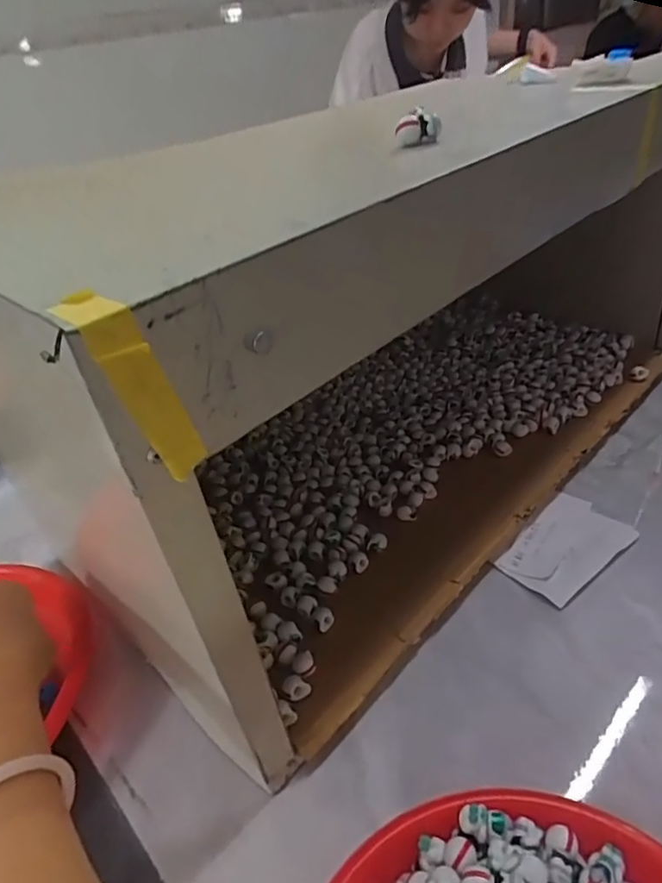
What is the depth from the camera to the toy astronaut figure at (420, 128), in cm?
29.9
